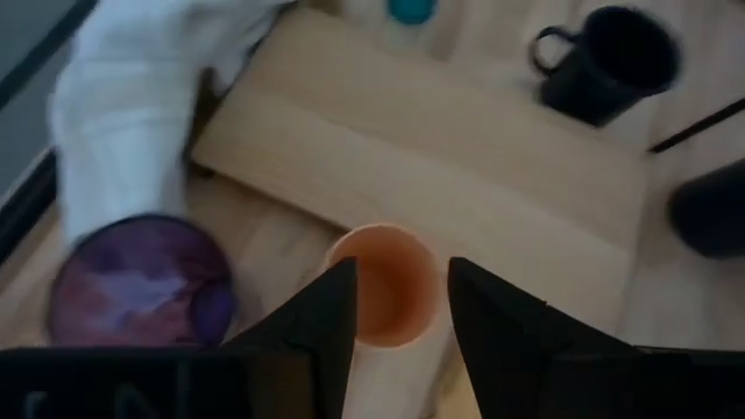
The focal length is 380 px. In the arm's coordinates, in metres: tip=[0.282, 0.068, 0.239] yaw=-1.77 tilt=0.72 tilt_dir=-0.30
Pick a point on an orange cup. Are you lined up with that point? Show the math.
Orange cup: pixel (382, 285)
Spot straight below the gripper: (366, 329)
Error right in the image: about 0.012 m
Error up in the image: about 0.033 m
Image right, in the arm's axes = (cos(yaw), sin(yaw)) = (cos(-1.77), sin(-1.77)) = (-0.198, -0.980)
Image up, in the arm's axes = (-sin(yaw), cos(yaw)) = (0.980, -0.198)
Move = error right * image right + error up * image up = 0.012 * (-0.198, -0.980) + 0.033 * (0.980, -0.198) = (0.030, -0.018) m
Target = tip + move = (0.282, 0.068) + (0.030, -0.018) = (0.312, 0.050) m
Distance to move = sqrt(0.030^2 + (-0.018)^2) = 0.035 m
Lined up (within 0.02 m)? 0.035 >= 0.02, so no
